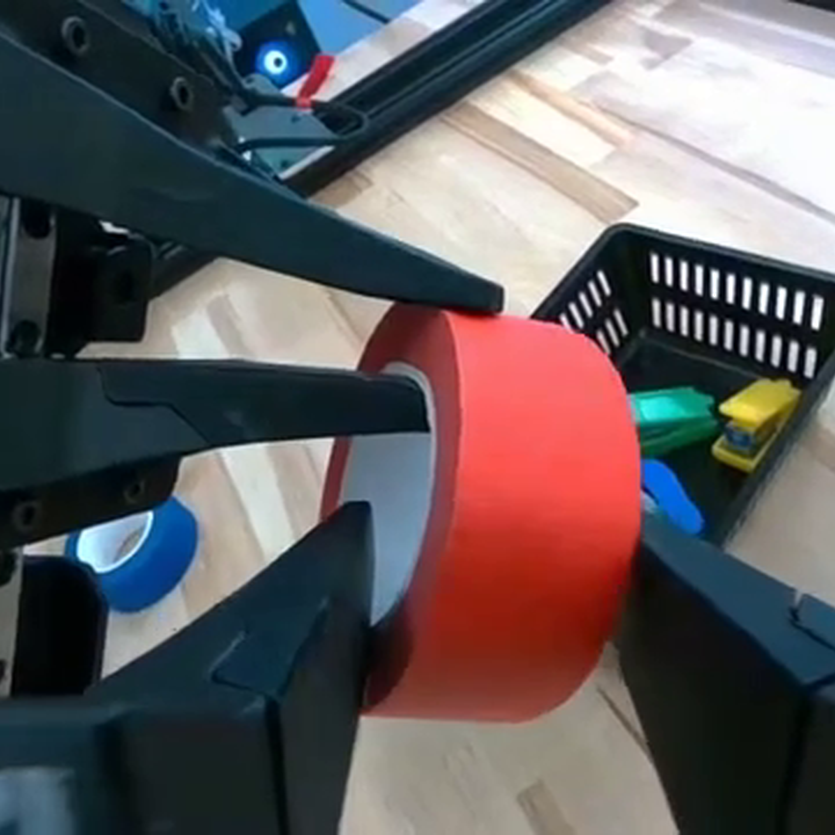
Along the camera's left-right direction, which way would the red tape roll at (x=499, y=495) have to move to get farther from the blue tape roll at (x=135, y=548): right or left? Right.
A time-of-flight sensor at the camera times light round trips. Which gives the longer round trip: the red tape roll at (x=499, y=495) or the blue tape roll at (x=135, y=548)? The blue tape roll.
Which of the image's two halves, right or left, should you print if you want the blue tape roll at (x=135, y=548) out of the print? Right.
